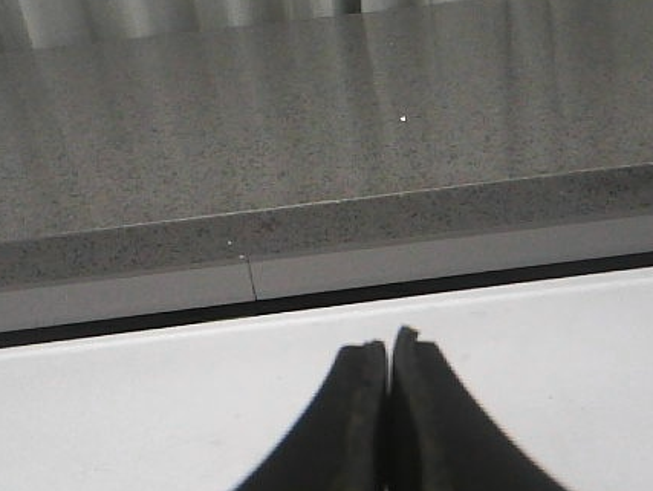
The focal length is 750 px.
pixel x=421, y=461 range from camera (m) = 0.087
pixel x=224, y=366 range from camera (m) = 0.565
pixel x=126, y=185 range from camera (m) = 0.643
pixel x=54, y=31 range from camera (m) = 1.127
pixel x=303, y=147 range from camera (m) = 0.665
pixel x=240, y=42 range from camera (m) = 1.047
